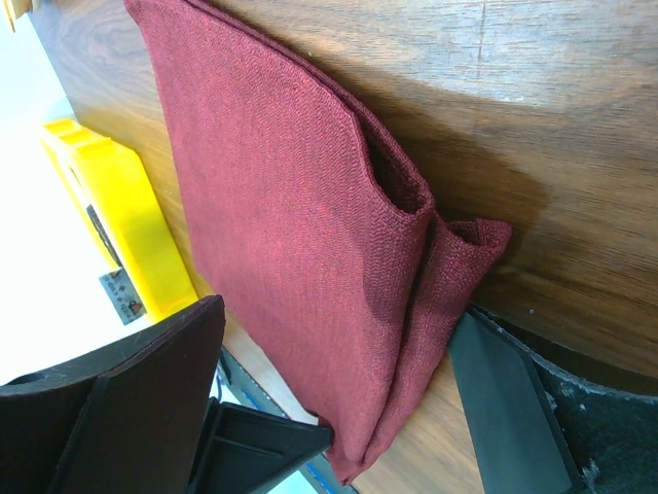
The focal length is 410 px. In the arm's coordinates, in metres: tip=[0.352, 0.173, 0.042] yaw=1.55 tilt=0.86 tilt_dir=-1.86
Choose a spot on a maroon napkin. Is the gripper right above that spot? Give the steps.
Maroon napkin: pixel (321, 239)
Going straight down, the gripper lands at: (355, 287)
Offset right in the image ≈ -0.039 m
Offset up in the image ≈ -0.006 m (measured in the arm's xy plane; from this camera angle, the point appears above the landing spot)
Image right, in the arm's axes = (cos(yaw), sin(yaw)) = (cos(1.55), sin(1.55)) = (0.021, 1.000)
Image up, in the arm's axes = (-sin(yaw), cos(yaw)) = (-1.000, 0.021)
Move = offset right × image right + offset up × image up = -0.039 × (0.021, 1.000) + (-0.006) × (-1.000, 0.021) = (0.005, -0.039) m
Target = tip + move = (0.352, 0.173) + (0.005, -0.039) = (0.357, 0.134) m
Distance to move = √(0.005² + (-0.039)²) = 0.039 m
Lined up (within 0.02 m)? 0.039 ≥ 0.02, so no
